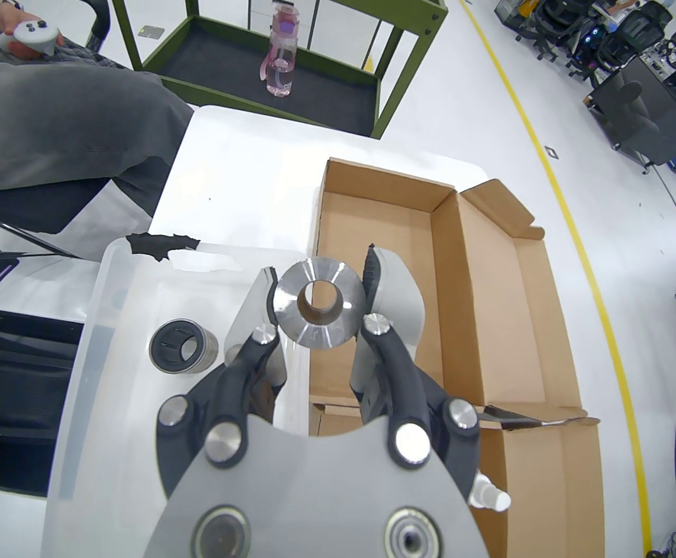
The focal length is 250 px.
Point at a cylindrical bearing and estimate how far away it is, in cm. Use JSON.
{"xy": [181, 347], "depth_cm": 27.9}
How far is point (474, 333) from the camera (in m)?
0.318
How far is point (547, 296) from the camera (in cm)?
44.9
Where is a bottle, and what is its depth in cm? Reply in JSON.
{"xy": [280, 61], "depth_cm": 68.5}
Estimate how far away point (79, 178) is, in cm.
44.6
